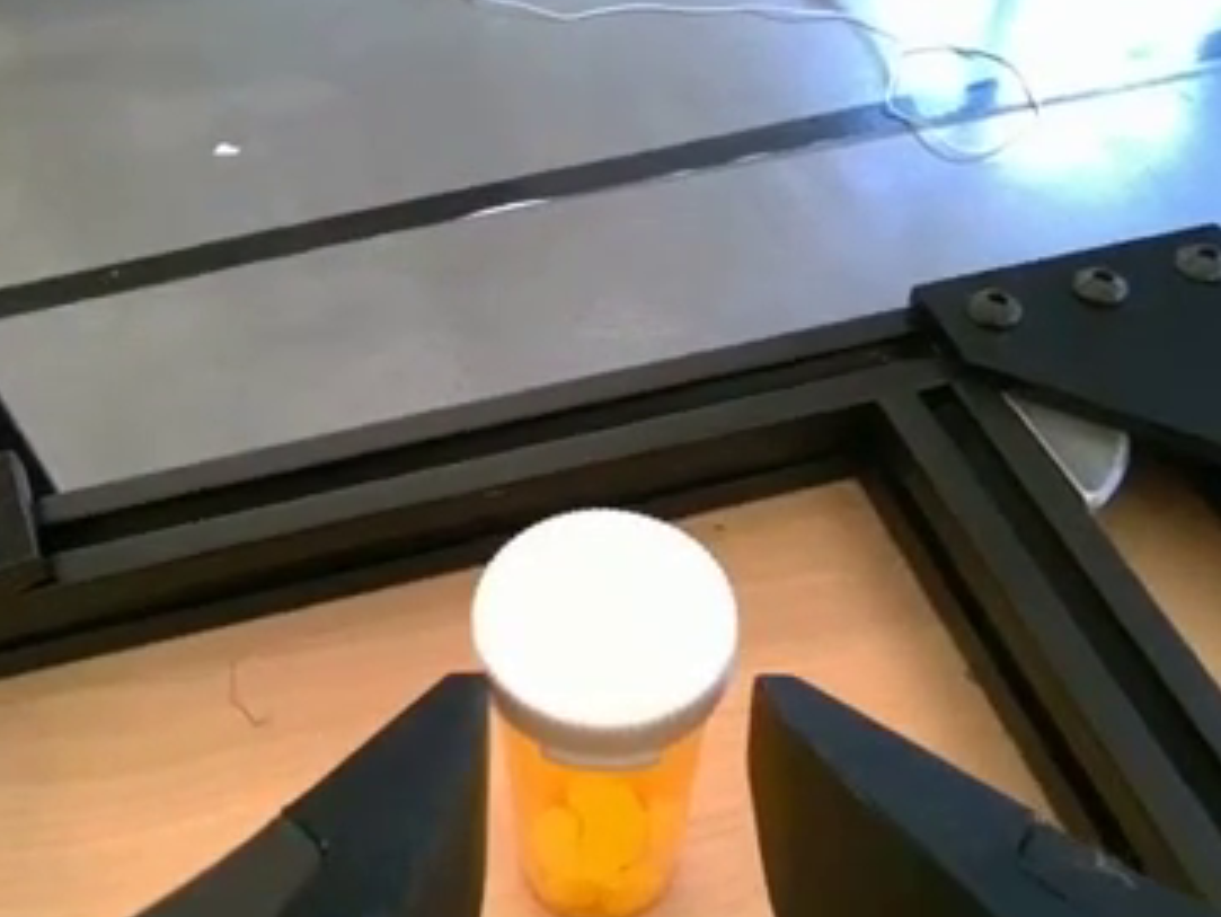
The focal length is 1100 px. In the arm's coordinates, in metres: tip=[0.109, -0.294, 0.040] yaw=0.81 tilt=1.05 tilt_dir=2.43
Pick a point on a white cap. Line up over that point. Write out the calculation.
White cap: at (603, 715)
Spot straight below the gripper: (626, 710)
Offset right in the picture: about -0.002 m
Offset up in the picture: about -0.006 m
Picture right, in the arm's axes = (cos(yaw), sin(yaw)) = (cos(0.81), sin(0.81)) = (0.689, 0.724)
Picture up, in the arm's axes = (-sin(yaw), cos(yaw)) = (-0.724, 0.689)
Move = offset right * picture right + offset up * picture up = -0.002 * (0.689, 0.724) + (-0.006) * (-0.724, 0.689) = (0.003, -0.006) m
New position = tip + move = (0.109, -0.294) + (0.003, -0.006) = (0.112, -0.300) m
Distance to move = sqrt(0.003^2 + (-0.006)^2) = 0.007 m
Lined up before moving (within 0.02 m)? 0.007 < 0.02, so yes
